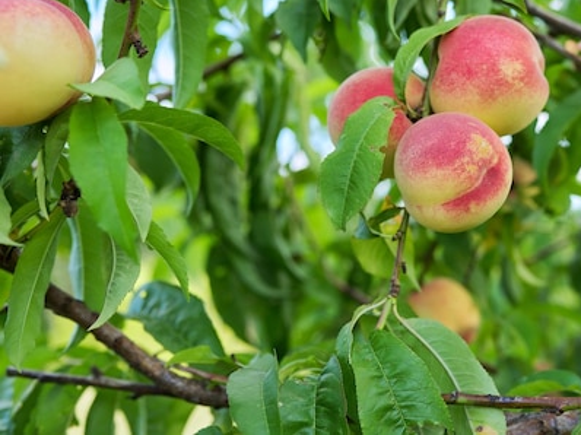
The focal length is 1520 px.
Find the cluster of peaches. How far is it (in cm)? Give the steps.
Position in the image: (456, 121)
Edges: (406, 209), (514, 22)
Span in the image = sqrt((514 - 406)^2 + (209 - 22)^2) = 216 px
Actual span: about 11.9 cm
Depth = focal length * actual span / span in the image = 1520 * 11.9 / 216 = 83.7 cm
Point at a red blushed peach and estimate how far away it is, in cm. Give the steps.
Position in the image: (451, 171)
Edges: (429, 116), (475, 226)
Span in the image = sqrt((475 - 429)^2 + (226 - 116)^2) = 119 px
Actual span: about 6.3 cm
Depth = focal length * actual span / span in the image = 1520 * 6.3 / 119 = 80.5 cm
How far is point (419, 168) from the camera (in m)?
0.792
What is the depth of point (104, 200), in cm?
68.4
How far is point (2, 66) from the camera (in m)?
0.713
